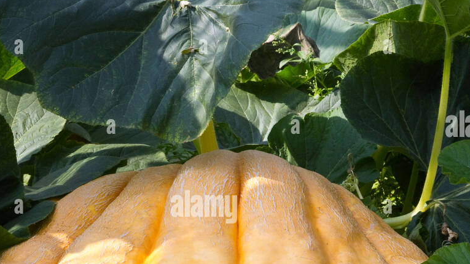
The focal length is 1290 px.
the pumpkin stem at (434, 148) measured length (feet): 1
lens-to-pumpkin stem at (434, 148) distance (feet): 6
